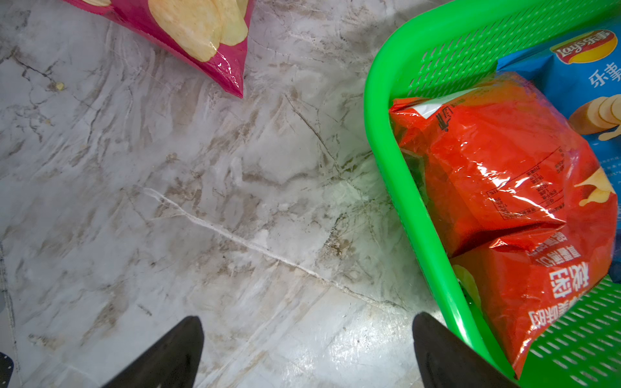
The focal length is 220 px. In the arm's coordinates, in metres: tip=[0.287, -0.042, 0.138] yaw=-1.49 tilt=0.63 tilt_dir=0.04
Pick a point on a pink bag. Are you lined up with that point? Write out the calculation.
Pink bag: pixel (201, 41)
Going straight down, the gripper lands at: (303, 276)
Offset right in the picture ~ -0.087 m
Offset up in the picture ~ 0.190 m
Picture right, in the arm's axes = (cos(yaw), sin(yaw)) = (cos(-1.49), sin(-1.49)) = (0.081, -0.997)
Picture up, in the arm's axes = (-sin(yaw), cos(yaw)) = (0.997, 0.081)
Move = offset right * picture right + offset up * picture up = -0.087 * (0.081, -0.997) + 0.190 * (0.997, 0.081) = (0.182, 0.102) m
New position = tip + move = (0.287, -0.042) + (0.182, 0.102) = (0.469, 0.060) m
Distance to move = sqrt(0.182**2 + 0.102**2) = 0.209 m
Lined up (within 0.02 m)? 0.209 >= 0.02, so no
